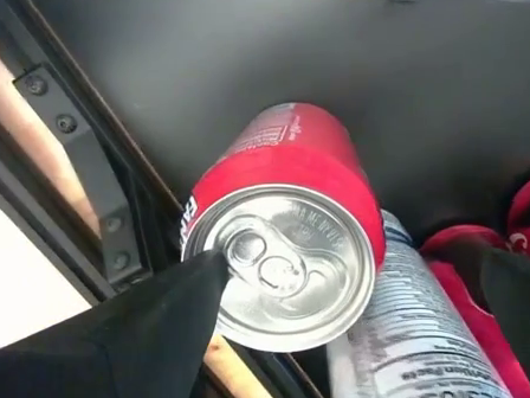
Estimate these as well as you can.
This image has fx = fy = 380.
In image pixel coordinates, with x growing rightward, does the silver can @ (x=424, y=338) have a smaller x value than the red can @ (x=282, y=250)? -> no
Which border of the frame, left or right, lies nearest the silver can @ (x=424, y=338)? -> right
